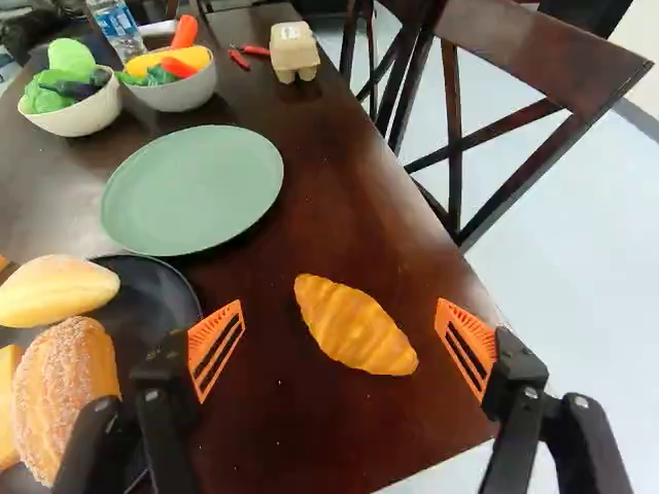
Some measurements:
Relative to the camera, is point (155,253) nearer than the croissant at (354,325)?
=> No.
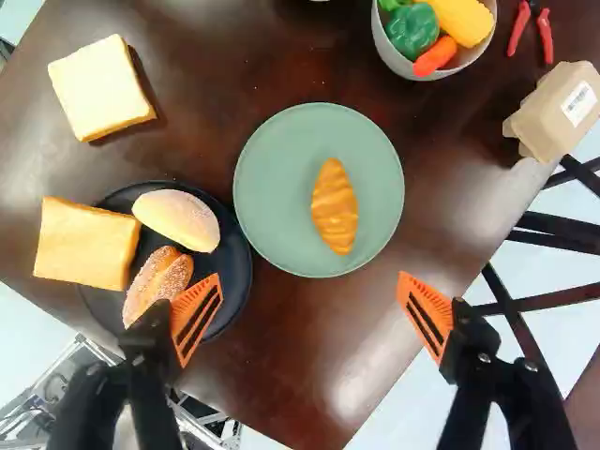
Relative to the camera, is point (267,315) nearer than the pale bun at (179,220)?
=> No.
